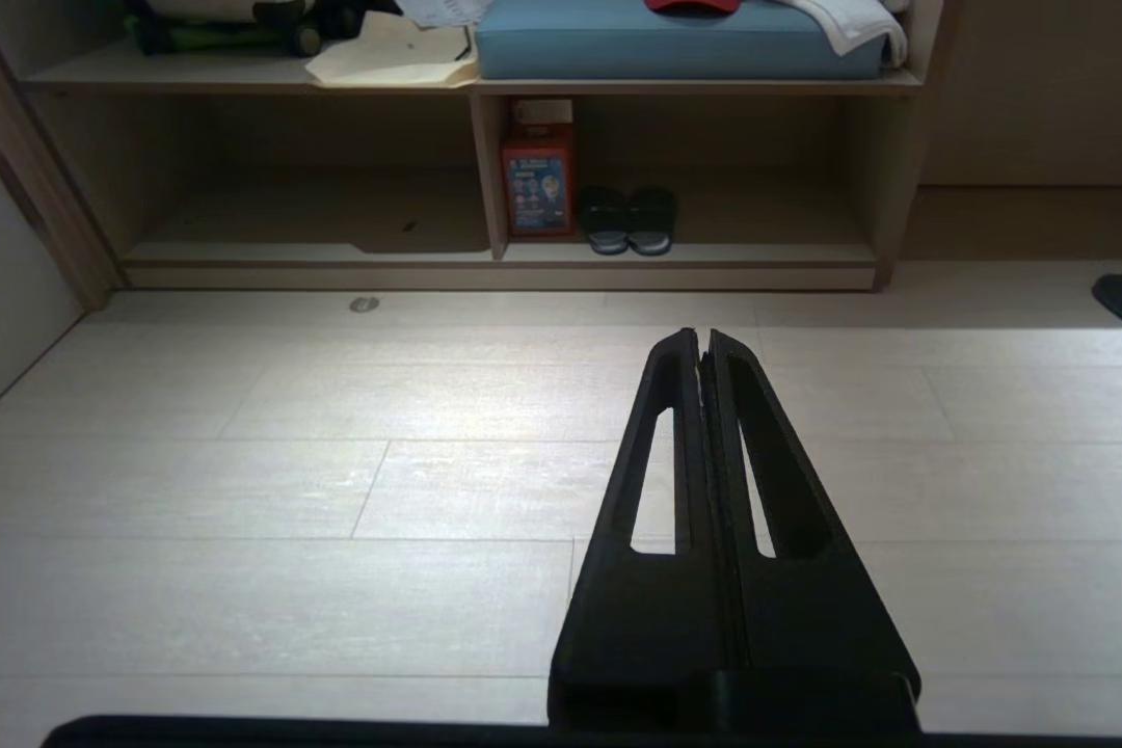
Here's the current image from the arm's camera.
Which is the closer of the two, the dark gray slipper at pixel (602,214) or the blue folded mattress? The blue folded mattress
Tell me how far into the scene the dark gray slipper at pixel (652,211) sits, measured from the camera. 148.8 cm
